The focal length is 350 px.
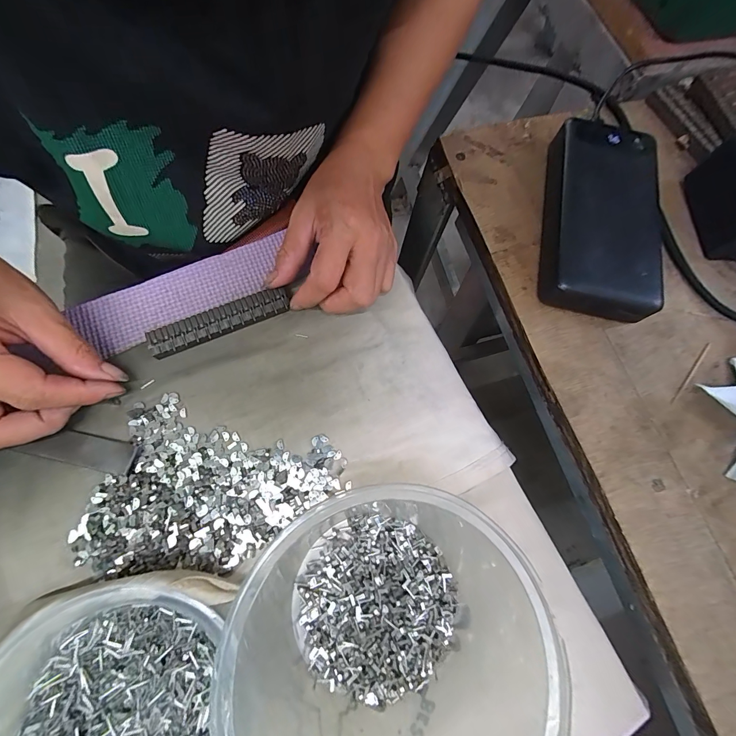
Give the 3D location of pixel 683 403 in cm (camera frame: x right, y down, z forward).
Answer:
(20.6, 2.3, 23.2)

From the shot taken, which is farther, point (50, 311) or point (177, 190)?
point (177, 190)

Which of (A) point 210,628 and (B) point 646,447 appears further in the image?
(B) point 646,447

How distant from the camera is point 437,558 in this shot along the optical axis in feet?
0.724

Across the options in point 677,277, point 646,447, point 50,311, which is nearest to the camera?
point 50,311

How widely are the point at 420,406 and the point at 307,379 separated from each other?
0.265 ft

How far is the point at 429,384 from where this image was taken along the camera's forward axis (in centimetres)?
25.1

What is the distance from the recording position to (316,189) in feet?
0.755

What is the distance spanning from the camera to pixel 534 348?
0.768ft

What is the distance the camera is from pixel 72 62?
0.162 metres

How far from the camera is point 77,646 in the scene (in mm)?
171

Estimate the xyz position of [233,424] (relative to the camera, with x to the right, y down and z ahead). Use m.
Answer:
(-0.089, 0.036, 0.229)

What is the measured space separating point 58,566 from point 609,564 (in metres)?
0.355

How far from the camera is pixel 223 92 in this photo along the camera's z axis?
0.607 feet

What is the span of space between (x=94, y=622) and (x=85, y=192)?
246 mm

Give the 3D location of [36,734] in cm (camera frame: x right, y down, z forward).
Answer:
(-15.3, 16.9, 16.2)

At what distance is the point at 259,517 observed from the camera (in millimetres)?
212

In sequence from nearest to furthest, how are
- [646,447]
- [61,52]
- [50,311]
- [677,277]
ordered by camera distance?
[61,52] → [50,311] → [646,447] → [677,277]

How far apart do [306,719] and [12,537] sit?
0.191 m

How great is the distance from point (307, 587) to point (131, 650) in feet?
0.295

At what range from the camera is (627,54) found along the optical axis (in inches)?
15.50

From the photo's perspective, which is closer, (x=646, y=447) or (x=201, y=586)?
(x=201, y=586)

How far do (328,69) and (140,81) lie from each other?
0.101m
